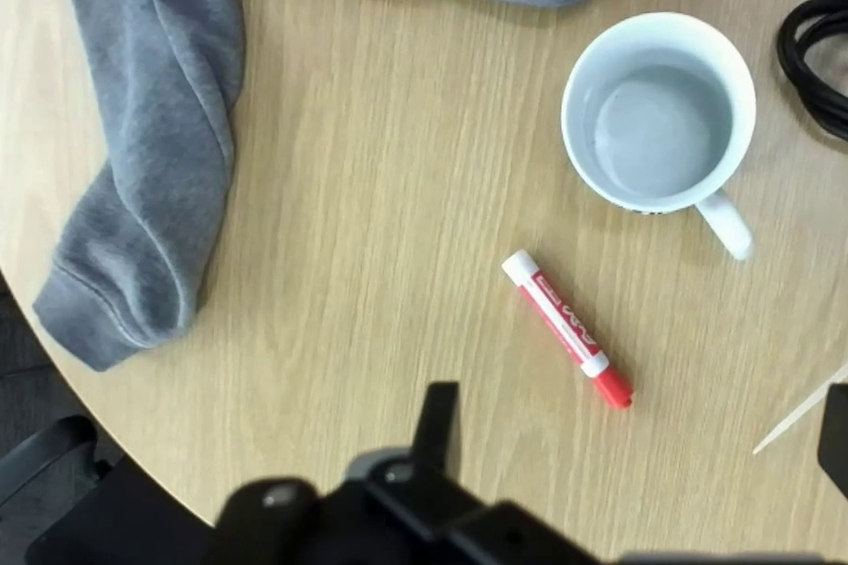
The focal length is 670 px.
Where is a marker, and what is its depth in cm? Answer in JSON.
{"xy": [567, 330], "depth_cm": 42.3}
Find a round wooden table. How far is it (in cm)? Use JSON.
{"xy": [380, 229], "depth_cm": 46.0}
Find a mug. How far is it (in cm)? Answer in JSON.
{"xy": [656, 115], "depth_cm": 40.3}
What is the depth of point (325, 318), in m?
0.48
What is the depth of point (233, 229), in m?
0.48
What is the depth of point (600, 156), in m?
0.41
